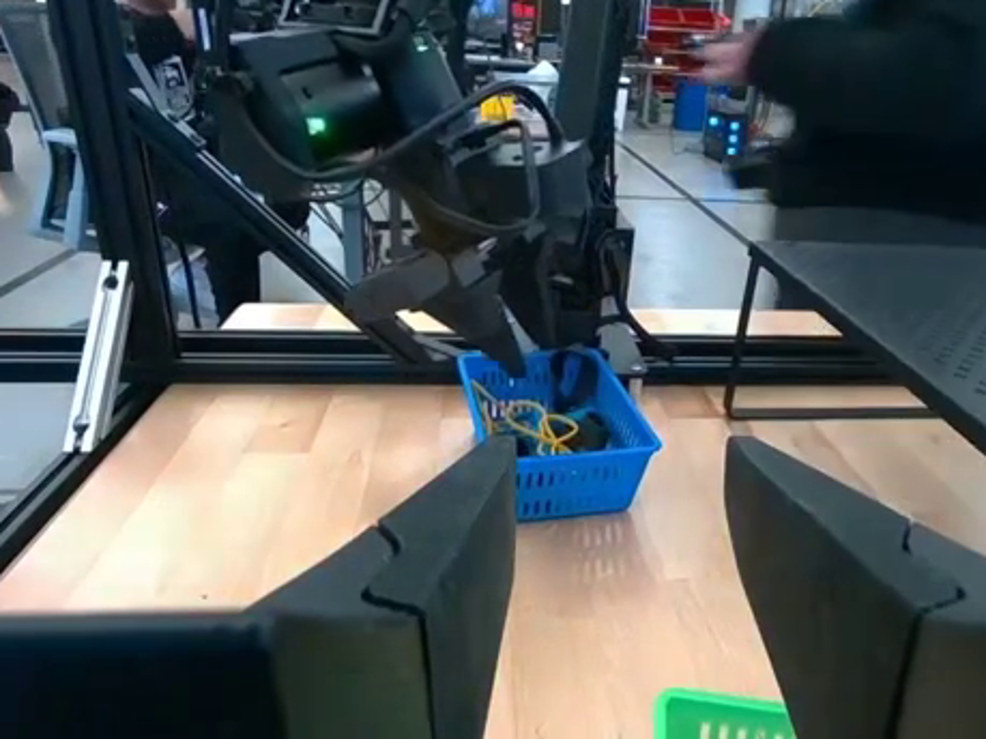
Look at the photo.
wrist view, fingers at the blue basket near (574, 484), up or down?
down
Distance the end effector must still advance to draw even with the blue basket? A rough figure will do.
0.29 m
